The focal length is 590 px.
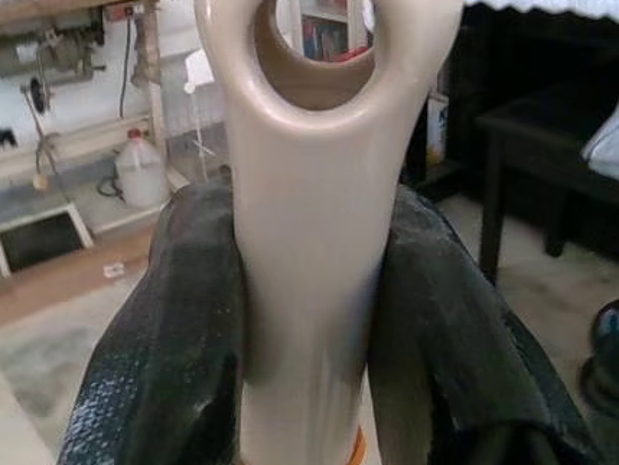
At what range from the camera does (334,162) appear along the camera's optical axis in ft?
0.210

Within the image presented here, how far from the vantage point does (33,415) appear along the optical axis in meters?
1.081

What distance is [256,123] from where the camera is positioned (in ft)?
0.207

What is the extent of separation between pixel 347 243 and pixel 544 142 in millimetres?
1027

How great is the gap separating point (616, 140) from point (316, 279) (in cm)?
95.7

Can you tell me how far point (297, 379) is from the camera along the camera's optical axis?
0.086 m

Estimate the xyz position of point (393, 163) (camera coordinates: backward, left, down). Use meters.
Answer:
(-0.069, -0.009, -0.008)

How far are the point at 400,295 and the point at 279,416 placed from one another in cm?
3.1

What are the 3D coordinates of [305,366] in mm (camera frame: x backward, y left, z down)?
(-84, 1, 18)

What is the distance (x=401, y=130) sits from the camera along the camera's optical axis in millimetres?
66

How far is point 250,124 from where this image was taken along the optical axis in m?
0.064

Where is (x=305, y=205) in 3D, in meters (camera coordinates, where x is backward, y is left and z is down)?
(-0.067, 0.001, -0.003)

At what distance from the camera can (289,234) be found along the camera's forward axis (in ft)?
0.231

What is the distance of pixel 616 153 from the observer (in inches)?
35.56

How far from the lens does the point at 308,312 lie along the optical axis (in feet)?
0.255
